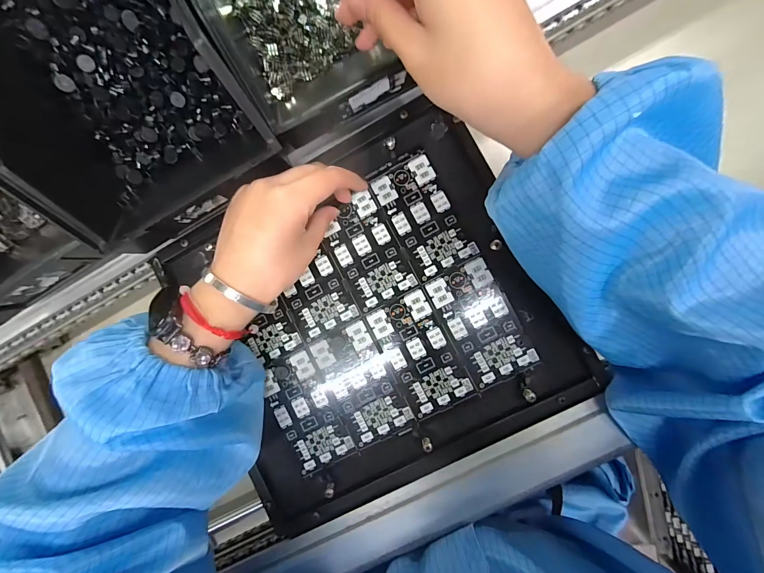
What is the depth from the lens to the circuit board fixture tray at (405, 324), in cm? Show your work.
Edges: (268, 516), (595, 353)
True span across the line of sight: about 31.0 cm
Span in the image = sqrt((595 - 268)^2 + (516 - 353)^2) = 365 px
Focal length: about 330 px
Distance from the camera = focal length * true span / span in the image = 330 * 31.0 / 365 = 28.0 cm
